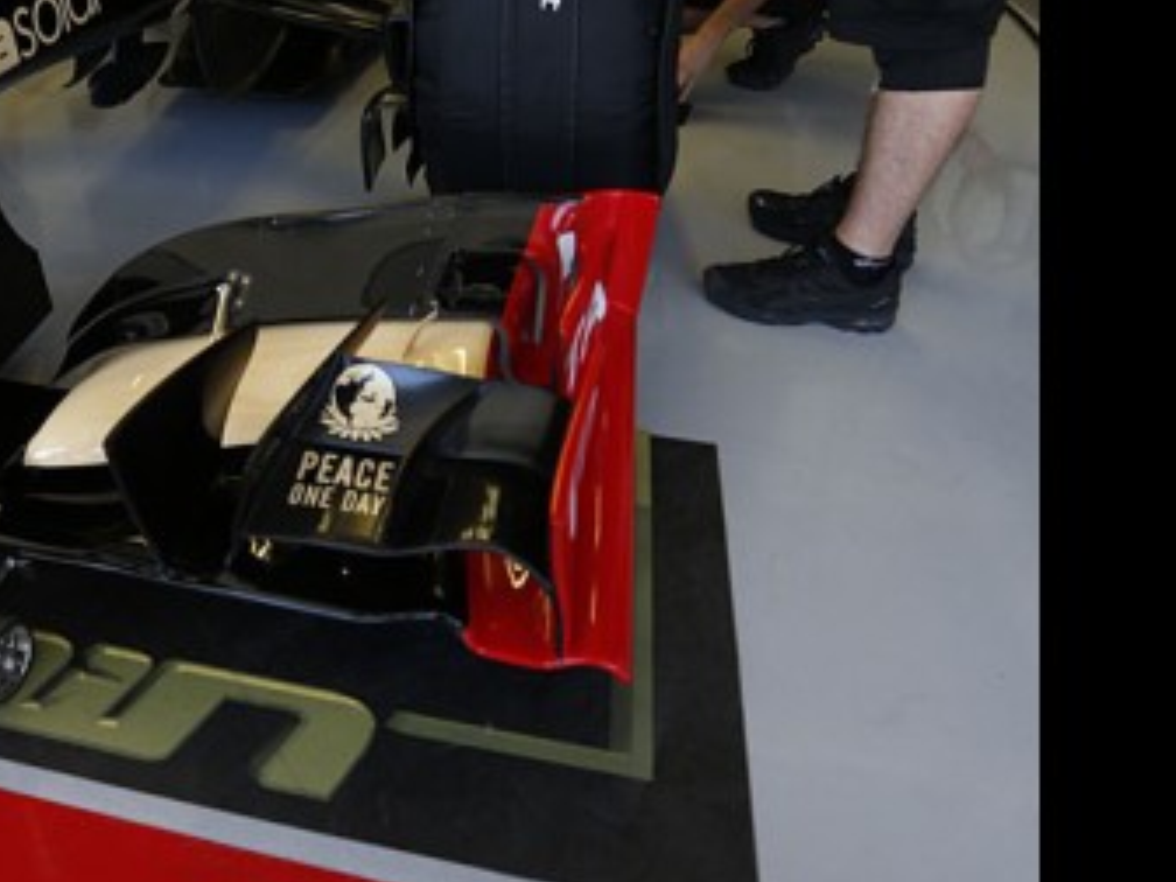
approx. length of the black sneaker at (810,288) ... 0.27 m
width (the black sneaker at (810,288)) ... 0.11 m
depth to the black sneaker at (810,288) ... 1.89 m
